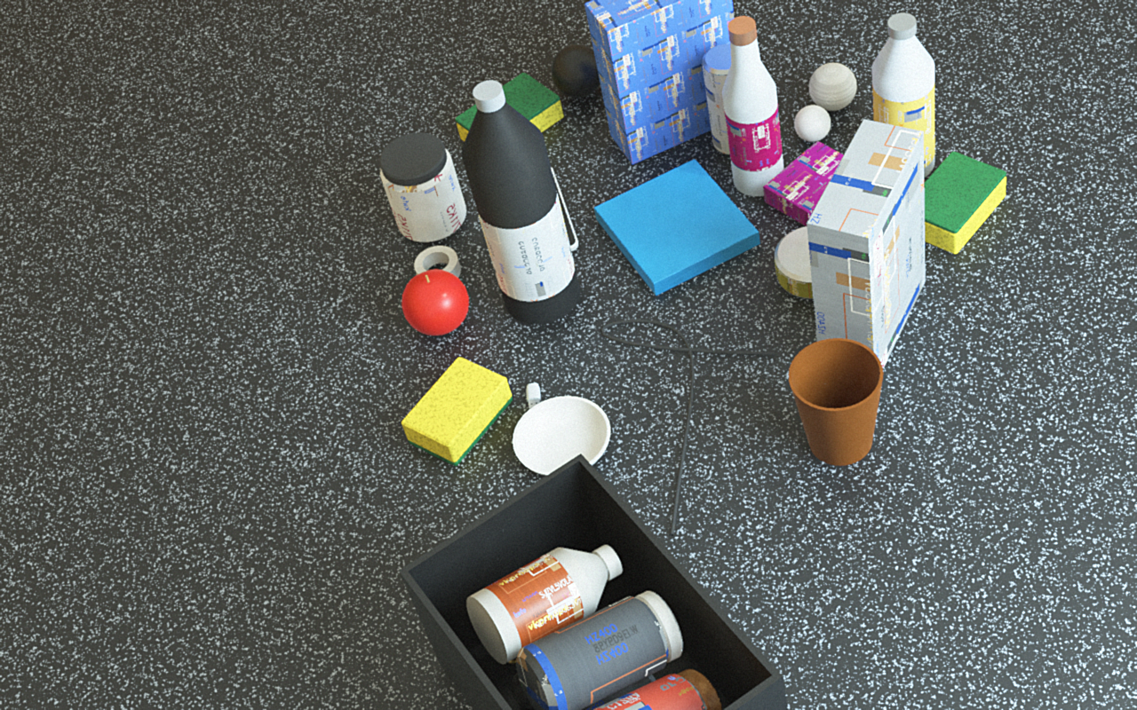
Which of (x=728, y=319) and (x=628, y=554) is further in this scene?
(x=728, y=319)

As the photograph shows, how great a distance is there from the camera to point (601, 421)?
1801 mm

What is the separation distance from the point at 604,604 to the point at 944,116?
76.0 cm

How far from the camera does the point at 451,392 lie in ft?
6.022

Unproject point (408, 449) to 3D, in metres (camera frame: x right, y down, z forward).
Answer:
(-0.173, 0.102, 1.844)

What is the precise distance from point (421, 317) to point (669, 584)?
1.655ft

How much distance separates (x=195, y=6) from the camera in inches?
95.49

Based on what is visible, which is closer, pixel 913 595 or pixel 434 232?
pixel 913 595

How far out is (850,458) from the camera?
1726 millimetres

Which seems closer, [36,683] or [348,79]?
[36,683]

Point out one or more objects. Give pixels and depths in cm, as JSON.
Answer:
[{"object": "box", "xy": [803, 182], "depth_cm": 196.5}]

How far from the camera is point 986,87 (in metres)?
2.055

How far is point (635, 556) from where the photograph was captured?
62.71 inches

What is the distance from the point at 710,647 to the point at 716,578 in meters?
0.148

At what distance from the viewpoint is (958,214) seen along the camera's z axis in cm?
187.8

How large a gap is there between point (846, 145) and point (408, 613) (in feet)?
2.545

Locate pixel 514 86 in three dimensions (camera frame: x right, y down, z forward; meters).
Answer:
(-0.067, -0.337, 2.145)

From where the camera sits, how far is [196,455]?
6.195 feet
